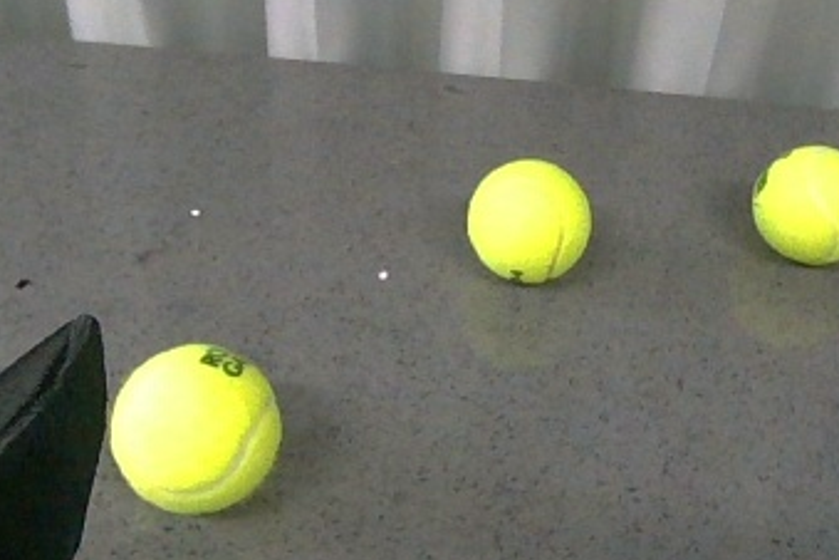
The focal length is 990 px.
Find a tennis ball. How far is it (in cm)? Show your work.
Pixel: (194, 427)
Edge pixels: (196, 343), (196, 514)
Size in the image = 514 - 343 = 171 px
True size ≈ 6.7 cm
Distance = focal length · true size / size in the image = 990 · 6.7 / 171 = 38.8 cm
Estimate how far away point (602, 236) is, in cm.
58.8
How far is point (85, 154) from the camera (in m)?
0.637
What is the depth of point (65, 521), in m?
0.090
